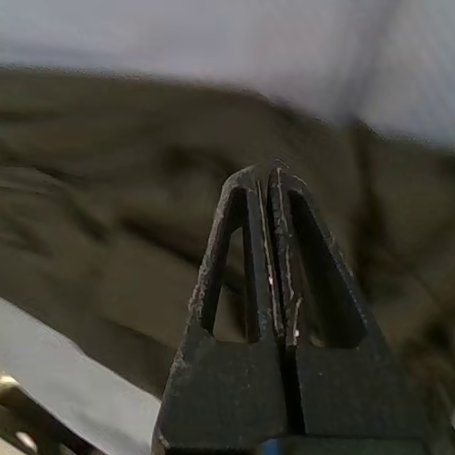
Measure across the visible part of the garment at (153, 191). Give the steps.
Actual span ~ 20.4 cm
Edges: (123, 375), (172, 84)
Span in the image = sqrt((172 - 123)**2 + (375 - 84)**2) = 295 px
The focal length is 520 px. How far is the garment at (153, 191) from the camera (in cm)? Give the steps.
Distance from the camera = focal length * actual span / span in the image = 520 * 20.4 / 295 = 36.0 cm
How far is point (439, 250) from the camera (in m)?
0.245
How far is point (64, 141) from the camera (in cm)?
36.1
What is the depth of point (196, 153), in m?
0.317
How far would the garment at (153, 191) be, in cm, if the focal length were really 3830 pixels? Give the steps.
Distance from the camera = focal length * actual span / span in the image = 3830 * 20.4 / 295 = 264.9 cm
